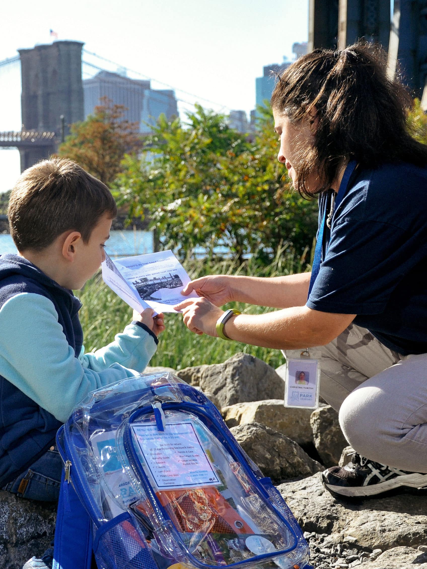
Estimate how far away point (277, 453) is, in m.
2.395
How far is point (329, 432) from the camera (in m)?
2.619
